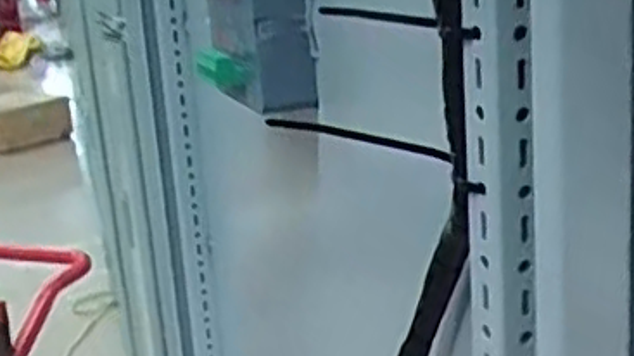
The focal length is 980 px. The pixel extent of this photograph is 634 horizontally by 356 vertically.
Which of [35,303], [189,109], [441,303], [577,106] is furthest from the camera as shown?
[35,303]

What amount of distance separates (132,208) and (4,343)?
100.6 centimetres

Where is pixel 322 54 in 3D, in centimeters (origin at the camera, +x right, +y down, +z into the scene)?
(0.3, -6.4, 50.5)

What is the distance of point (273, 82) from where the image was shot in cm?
50.4

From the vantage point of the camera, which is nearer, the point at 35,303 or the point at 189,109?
the point at 189,109

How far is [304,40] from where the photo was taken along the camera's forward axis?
1.644 ft

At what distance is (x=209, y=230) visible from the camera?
79.7 centimetres

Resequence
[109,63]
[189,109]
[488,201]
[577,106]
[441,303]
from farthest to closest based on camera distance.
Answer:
1. [109,63]
2. [189,109]
3. [441,303]
4. [488,201]
5. [577,106]

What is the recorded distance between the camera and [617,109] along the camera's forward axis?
0.268m

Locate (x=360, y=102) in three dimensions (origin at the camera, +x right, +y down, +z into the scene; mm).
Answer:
(23, -40, 517)

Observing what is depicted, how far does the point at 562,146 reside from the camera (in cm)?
26.3

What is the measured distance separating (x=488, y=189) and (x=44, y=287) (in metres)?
0.985

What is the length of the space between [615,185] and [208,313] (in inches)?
22.54

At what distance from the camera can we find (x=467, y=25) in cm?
30.6

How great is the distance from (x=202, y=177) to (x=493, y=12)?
0.518 meters

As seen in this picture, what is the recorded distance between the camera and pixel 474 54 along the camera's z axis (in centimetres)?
30.5

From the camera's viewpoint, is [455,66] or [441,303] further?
[441,303]

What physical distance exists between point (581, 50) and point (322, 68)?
259 millimetres

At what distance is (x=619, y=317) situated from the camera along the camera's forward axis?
0.938 ft

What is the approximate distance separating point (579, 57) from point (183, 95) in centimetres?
54.2

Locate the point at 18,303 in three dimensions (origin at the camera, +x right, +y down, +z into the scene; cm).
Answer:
(-35.3, 14.8, 116.4)

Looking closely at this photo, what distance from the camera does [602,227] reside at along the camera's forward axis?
0.904 ft

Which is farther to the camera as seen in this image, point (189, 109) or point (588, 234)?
point (189, 109)
